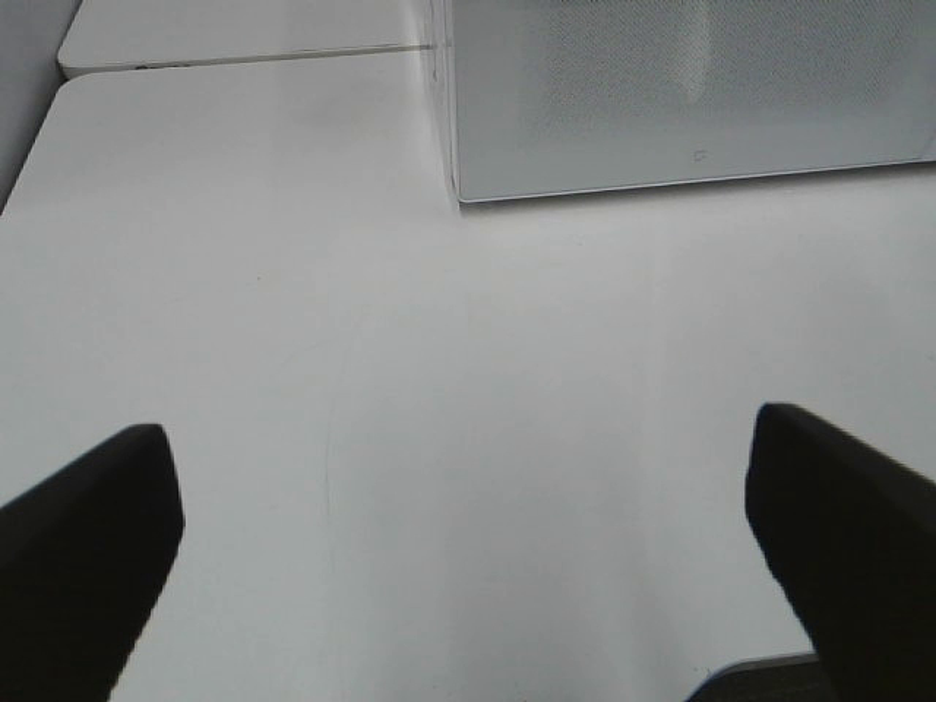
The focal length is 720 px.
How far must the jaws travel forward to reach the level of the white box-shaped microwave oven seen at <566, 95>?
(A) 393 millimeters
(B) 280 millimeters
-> (A) 393 millimeters
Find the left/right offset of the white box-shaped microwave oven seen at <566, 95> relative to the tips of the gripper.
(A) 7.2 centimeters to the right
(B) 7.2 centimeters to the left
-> (A) 7.2 centimeters to the right
